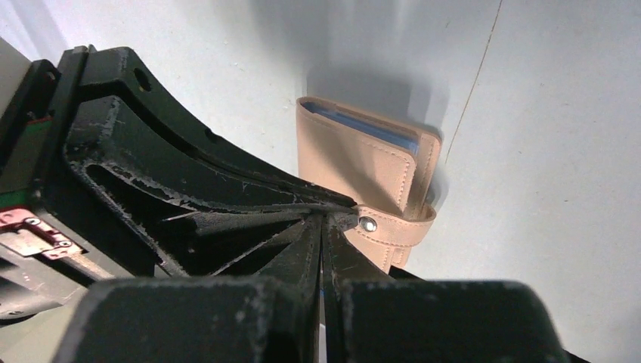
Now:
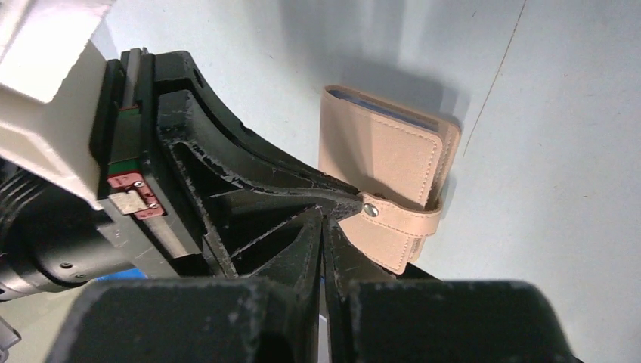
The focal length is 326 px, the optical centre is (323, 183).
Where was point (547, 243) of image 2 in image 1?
[532, 245]
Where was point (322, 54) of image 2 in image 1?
[294, 65]
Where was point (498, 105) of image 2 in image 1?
[477, 114]
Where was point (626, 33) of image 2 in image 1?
[598, 44]
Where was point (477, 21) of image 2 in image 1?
[451, 32]
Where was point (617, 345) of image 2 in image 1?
[602, 337]
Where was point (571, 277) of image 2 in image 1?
[556, 276]
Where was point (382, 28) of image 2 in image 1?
[354, 39]
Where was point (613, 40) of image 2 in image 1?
[586, 50]
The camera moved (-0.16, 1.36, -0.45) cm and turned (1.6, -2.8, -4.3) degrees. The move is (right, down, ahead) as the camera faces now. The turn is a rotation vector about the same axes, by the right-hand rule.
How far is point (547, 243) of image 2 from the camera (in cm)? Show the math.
In image 1: (532, 245)
Lens distortion: small
Corrected for the turn = (532, 245) rotated by (-1.6, 2.8, 4.3) degrees = (551, 273)
Parallax in y = 273 - 243 = 30 px
Pixels from centre = 273 - 183 = 90 px
Depth = (focal length * move down - pixels from centre * move ahead) / parallax = (326 * 1.36 - 90 * (-0.45)) / 30 = (443.36 - (-40.5)) / 30 = 483.86 / 30 = 16.1 cm
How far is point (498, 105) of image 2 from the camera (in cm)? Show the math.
In image 1: (477, 114)
Lens distortion: small
Corrected for the turn = (477, 114) rotated by (-1.6, 2.8, 4.3) degrees = (501, 134)
Parallax in y = 134 - 105 = 29 px
Pixels from centre = 134 - 183 = -49 px
Depth = (focal length * move down - pixels from centre * move ahead) / parallax = (326 * 1.36 - (-49) * (-0.45)) / 29 = (443.36 - 22.05) / 29 = 421.31 / 29 = 14.5 cm
